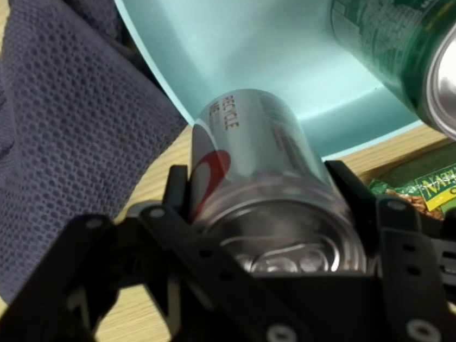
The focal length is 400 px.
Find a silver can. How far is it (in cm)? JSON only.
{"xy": [269, 207], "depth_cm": 11.9}
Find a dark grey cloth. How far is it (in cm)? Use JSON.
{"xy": [74, 121], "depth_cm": 21.4}
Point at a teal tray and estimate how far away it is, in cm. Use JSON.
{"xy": [226, 14], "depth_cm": 21.9}
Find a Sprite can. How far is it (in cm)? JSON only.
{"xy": [429, 6], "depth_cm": 12.5}
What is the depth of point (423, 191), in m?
0.245
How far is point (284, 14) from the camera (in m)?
0.217
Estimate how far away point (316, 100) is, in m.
0.242
